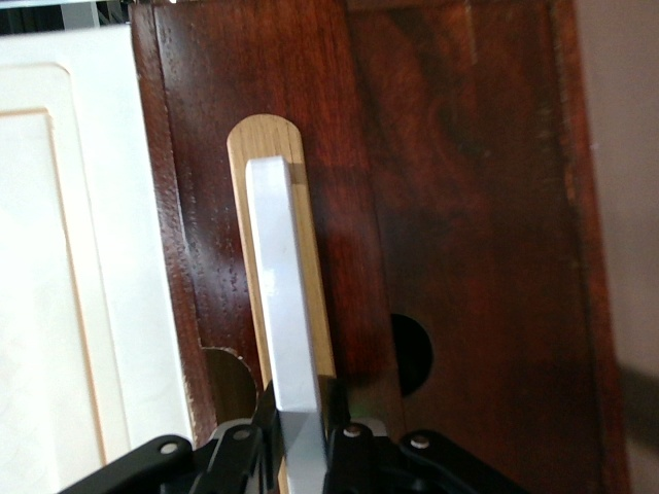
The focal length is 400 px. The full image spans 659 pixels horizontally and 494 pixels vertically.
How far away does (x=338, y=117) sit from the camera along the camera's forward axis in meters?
0.174

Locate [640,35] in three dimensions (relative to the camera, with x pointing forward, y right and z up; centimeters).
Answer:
(15.2, 11.8, 8.3)

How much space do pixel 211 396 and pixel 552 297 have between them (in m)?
0.164

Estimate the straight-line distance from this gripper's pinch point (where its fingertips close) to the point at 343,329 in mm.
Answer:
28

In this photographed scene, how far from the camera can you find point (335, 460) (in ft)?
0.320

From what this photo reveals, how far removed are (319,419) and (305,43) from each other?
0.153 m

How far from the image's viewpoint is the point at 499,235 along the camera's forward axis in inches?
7.20

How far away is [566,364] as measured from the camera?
188 mm

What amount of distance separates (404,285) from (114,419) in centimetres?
14.5

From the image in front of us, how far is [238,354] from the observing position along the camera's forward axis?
0.591 ft

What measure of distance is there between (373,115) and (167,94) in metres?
0.091

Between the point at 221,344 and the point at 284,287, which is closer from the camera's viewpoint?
the point at 284,287

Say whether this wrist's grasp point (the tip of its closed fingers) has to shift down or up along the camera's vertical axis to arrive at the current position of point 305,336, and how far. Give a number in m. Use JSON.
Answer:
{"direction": "up", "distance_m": 0.023}

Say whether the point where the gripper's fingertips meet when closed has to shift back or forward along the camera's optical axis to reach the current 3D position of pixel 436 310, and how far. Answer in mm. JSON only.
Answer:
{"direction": "forward", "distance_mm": 20}

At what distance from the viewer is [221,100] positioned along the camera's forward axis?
0.177 metres

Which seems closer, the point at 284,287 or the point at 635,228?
the point at 284,287

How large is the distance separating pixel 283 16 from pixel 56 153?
0.381ft

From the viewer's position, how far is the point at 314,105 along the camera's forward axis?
0.175 m

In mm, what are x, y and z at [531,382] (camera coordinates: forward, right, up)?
(188, 94, -61)

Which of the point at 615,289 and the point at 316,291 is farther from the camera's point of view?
the point at 615,289

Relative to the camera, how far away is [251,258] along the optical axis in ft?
0.514

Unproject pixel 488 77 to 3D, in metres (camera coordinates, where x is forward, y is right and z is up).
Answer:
(0.178, 0.070, 0.078)

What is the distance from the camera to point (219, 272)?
18.0 centimetres

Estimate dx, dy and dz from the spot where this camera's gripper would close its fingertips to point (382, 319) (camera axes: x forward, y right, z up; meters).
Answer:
(0.012, 0.034, 0.023)

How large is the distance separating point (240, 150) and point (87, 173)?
0.071 m
